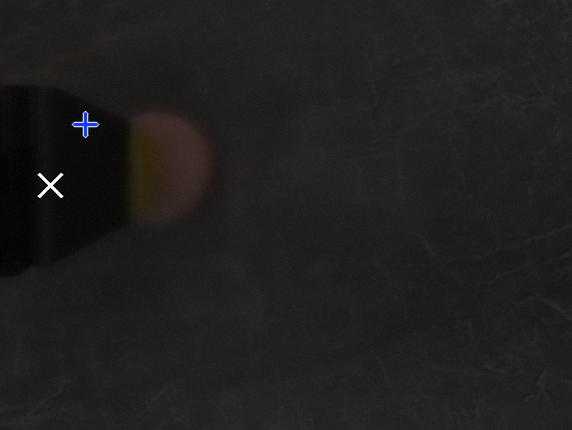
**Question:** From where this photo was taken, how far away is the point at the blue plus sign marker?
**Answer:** 26.0 cm.

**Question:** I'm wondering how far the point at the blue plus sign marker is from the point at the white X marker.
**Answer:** 2.5 cm.

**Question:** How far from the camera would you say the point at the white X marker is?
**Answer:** 24.9 cm.

